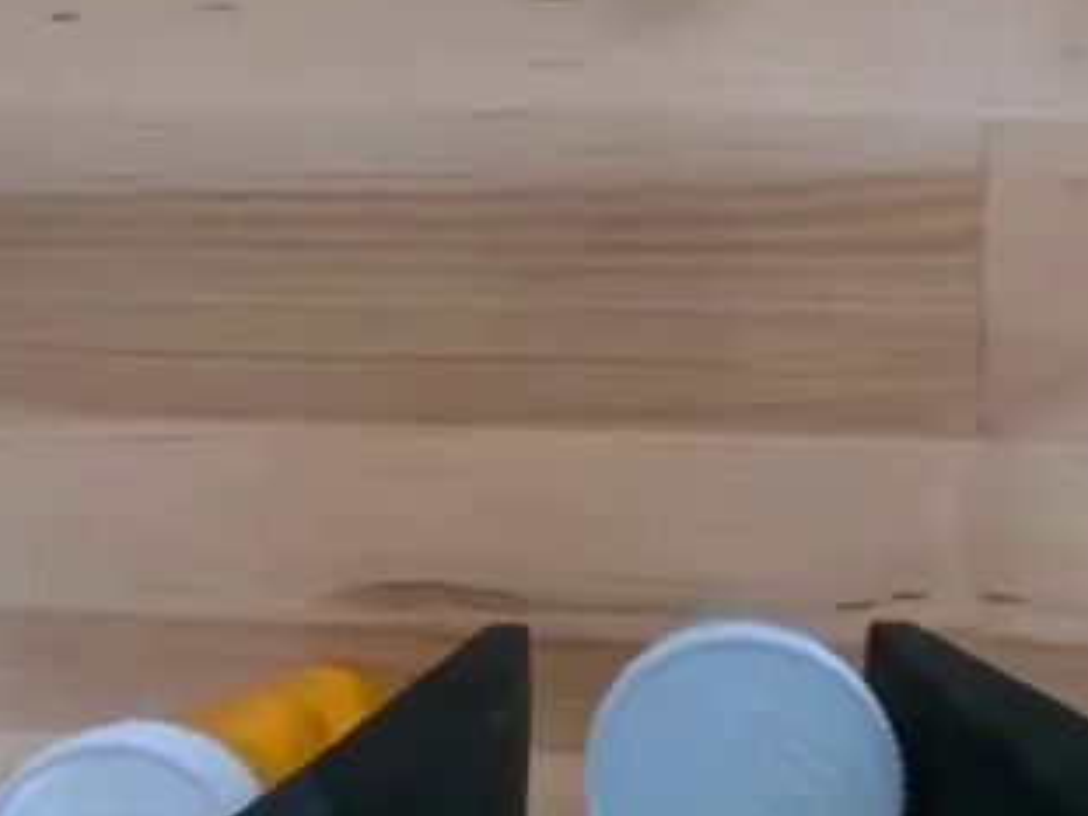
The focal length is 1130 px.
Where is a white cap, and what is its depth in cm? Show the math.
Pixel: (743, 765)
Edge pixels: (589, 786), (900, 786)
Size in pixels = 900 - 589 = 311 px
Actual size ≈ 2.4 cm
Distance from the camera = focal length * actual size / size in pixels = 1130 * 2.4 / 311 = 8.7 cm
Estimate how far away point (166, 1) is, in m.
0.161
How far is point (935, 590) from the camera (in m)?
0.150
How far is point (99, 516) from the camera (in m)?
0.158
